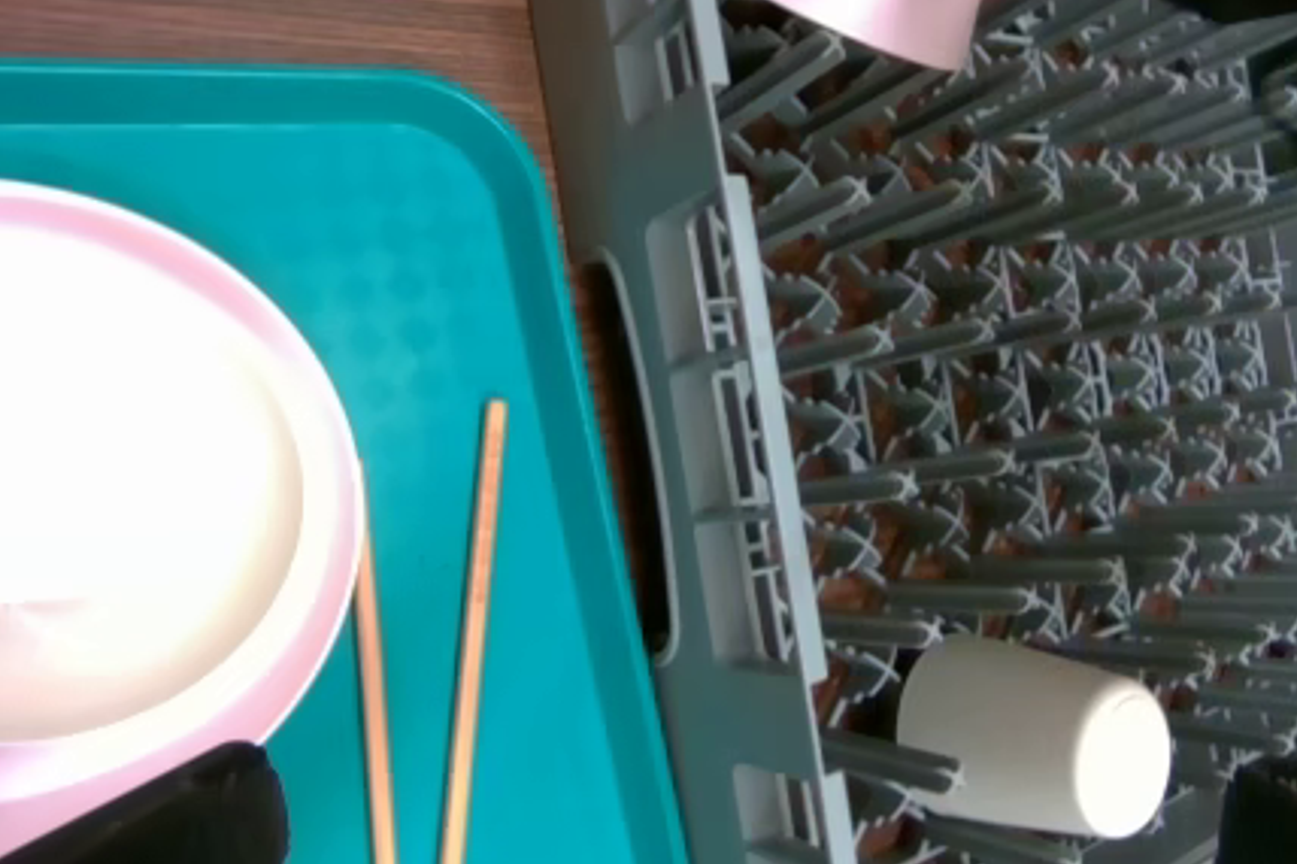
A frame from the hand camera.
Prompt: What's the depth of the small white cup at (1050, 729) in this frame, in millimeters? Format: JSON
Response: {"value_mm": 355}

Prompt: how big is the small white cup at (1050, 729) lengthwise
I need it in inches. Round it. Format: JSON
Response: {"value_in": 4}

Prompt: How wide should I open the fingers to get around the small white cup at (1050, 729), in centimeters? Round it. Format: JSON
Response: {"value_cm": 6}

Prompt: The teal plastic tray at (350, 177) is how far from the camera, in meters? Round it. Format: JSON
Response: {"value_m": 0.34}

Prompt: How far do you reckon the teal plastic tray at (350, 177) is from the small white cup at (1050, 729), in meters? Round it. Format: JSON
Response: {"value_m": 0.31}

